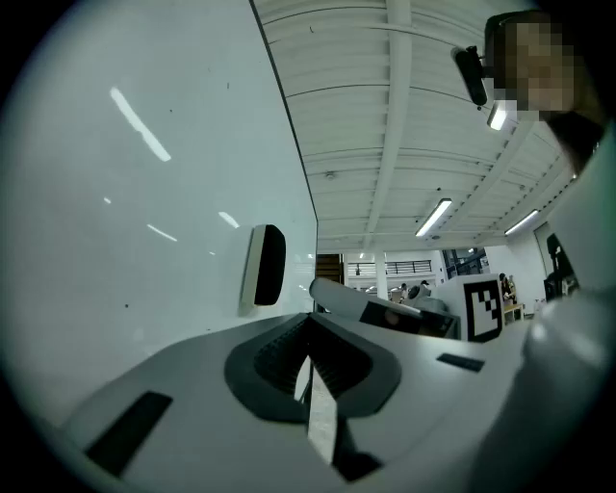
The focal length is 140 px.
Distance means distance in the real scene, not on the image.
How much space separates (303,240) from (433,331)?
0.516 metres

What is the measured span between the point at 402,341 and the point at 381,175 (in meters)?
2.396

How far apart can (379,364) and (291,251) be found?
1.248 ft

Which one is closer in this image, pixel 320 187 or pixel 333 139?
pixel 333 139

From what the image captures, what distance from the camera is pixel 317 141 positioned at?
151.8 centimetres

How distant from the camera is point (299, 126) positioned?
1.340 metres

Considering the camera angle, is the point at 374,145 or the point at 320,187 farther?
the point at 320,187

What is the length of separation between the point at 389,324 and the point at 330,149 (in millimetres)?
1997

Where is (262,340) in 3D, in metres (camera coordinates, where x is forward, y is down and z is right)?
(0.066, 0.050, -0.024)

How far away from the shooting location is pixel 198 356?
0.044m

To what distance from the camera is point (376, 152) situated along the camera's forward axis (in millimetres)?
1603

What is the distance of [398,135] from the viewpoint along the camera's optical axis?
132.5 centimetres

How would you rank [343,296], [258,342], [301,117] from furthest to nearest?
1. [301,117]
2. [343,296]
3. [258,342]

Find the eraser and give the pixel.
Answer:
(265, 265)

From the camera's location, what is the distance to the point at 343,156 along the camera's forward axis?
1.718 metres

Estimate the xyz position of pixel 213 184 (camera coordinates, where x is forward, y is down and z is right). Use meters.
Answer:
(0.144, -0.070, -0.111)

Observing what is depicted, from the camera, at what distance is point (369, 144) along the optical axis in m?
1.521

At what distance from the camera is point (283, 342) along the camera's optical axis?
75 millimetres
